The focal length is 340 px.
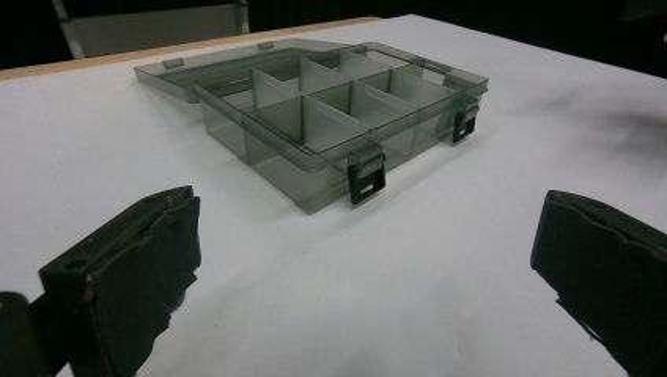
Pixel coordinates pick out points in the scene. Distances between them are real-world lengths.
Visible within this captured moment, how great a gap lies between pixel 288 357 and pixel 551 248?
0.102 meters

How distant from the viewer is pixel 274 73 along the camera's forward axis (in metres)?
0.290

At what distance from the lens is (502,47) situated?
1.670ft

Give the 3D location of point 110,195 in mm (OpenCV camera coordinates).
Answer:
(-132, 4, 201)

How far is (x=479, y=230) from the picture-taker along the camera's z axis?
0.198m

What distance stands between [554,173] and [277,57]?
0.312 metres

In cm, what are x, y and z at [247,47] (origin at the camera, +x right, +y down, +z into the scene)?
(-10.3, -16.9, 40.8)

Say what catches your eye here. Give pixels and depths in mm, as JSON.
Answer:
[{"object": "box", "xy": [339, 118], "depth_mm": 216}]

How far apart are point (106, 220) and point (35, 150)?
10.4cm

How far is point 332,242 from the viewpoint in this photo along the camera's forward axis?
0.183m

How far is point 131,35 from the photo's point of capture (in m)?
1.505

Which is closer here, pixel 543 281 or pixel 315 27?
pixel 543 281

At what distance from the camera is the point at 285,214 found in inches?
7.79

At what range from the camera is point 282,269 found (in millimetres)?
167

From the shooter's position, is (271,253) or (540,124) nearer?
(271,253)

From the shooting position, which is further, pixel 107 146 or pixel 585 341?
pixel 107 146

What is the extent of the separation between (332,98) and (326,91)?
1.1cm

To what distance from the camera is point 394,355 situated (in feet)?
0.450
